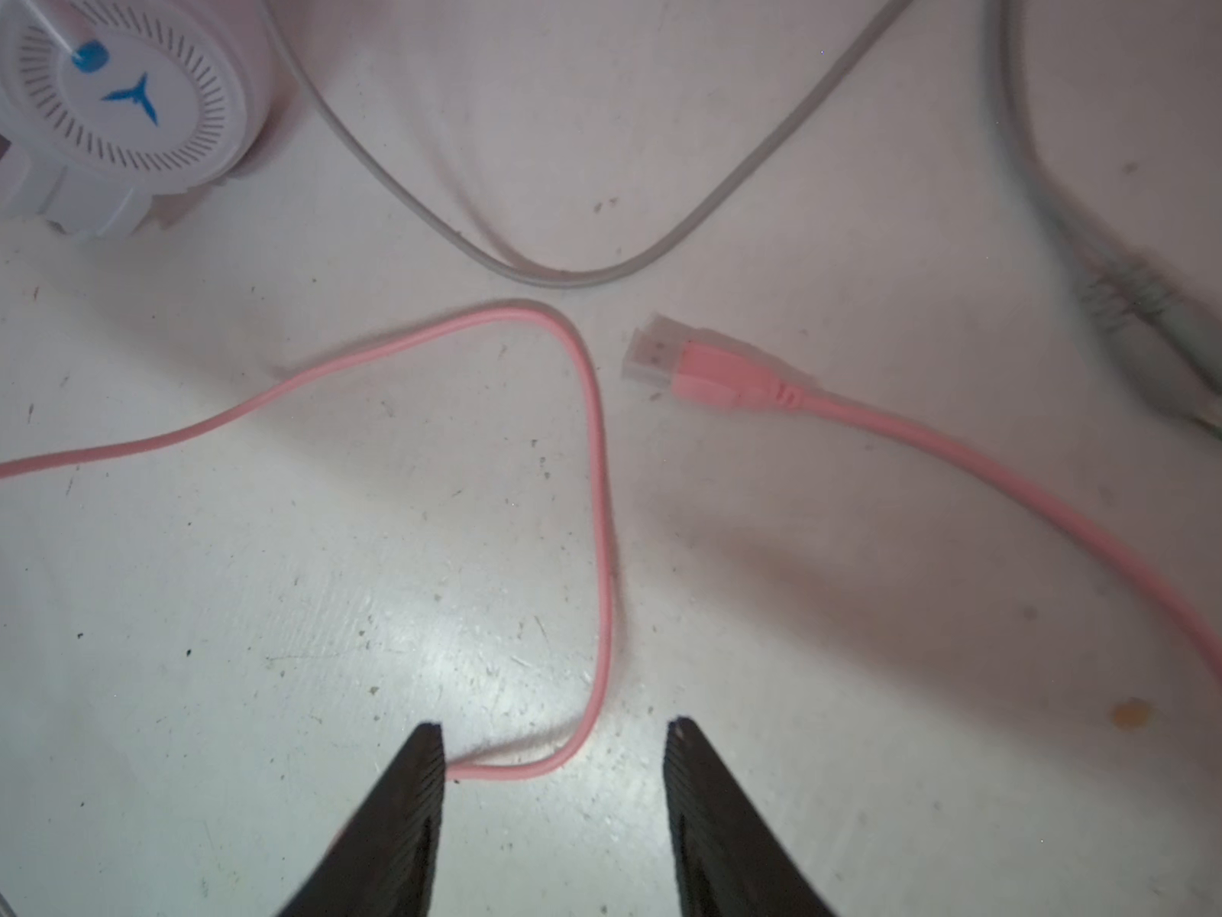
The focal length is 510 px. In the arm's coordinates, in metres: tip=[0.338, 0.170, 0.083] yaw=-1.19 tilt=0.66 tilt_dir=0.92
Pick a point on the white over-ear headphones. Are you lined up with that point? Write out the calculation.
White over-ear headphones: at (123, 90)
Going straight down, the gripper lands at: (633, 647)
Offset right in the picture ≈ -0.163 m
Offset up in the picture ≈ 0.177 m
Picture right, in the arm's axes = (cos(yaw), sin(yaw)) = (cos(-1.19), sin(-1.19)) = (0.372, -0.928)
Picture up, in the arm's axes = (-sin(yaw), cos(yaw)) = (0.928, 0.372)
Move = offset right · picture right + offset up · picture up = -0.163 · (0.372, -0.928) + 0.177 · (0.928, 0.372) = (0.104, 0.217) m
Target = tip + move = (0.338, 0.170) + (0.104, 0.217) = (0.442, 0.387) m
Distance to move = √(0.104² + 0.217²) = 0.241 m
Lined up (within 0.02 m)? 0.241 ≥ 0.02, so no
